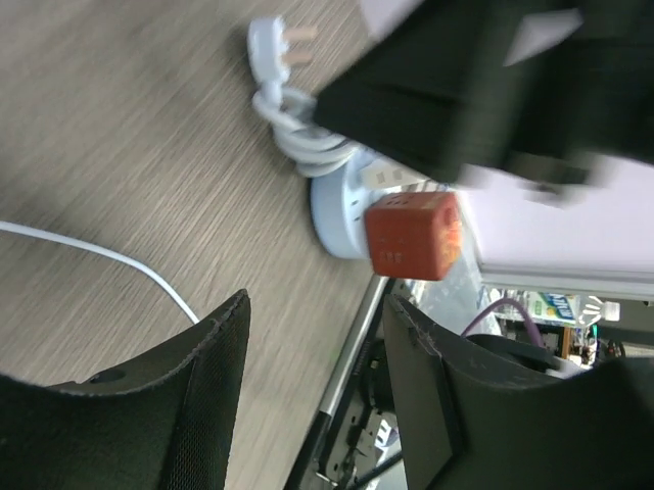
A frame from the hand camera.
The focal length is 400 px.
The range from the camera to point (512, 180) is 53.5 cm.
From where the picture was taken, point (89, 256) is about 17.8 cm away.
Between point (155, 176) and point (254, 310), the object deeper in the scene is point (254, 310).
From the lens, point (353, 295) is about 35.9 cm away.
